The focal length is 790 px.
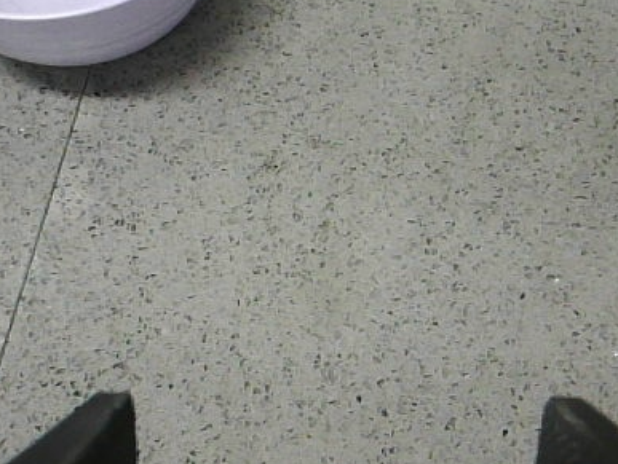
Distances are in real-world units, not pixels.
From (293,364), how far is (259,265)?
0.140ft

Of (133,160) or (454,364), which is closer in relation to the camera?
(454,364)

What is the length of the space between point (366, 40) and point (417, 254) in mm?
113

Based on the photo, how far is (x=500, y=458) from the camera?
0.877 ft

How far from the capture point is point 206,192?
1.059ft

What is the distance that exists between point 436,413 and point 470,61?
0.166m

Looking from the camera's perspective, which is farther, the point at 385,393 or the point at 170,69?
the point at 170,69

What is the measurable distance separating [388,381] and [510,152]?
11.6 cm

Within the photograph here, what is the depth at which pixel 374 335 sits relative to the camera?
291 mm

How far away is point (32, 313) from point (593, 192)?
0.224 meters

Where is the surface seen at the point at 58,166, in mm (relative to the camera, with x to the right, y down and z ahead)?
(-101, -26, 329)

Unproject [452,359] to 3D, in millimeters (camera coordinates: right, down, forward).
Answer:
(52, 47, 286)

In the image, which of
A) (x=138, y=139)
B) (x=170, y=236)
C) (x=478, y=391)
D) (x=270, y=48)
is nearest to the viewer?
(x=478, y=391)

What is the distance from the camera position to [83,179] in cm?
32.6

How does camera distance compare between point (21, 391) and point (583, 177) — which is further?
point (583, 177)

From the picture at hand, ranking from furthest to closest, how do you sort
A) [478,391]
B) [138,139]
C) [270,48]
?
1. [270,48]
2. [138,139]
3. [478,391]

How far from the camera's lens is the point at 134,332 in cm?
29.2

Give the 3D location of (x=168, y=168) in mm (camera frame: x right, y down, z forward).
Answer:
(-57, -26, 329)

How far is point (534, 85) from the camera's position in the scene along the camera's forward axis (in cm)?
35.1

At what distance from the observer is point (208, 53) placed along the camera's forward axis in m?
0.359

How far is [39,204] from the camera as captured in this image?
0.320 m

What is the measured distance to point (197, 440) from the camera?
0.892 feet

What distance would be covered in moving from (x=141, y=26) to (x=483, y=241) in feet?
0.516
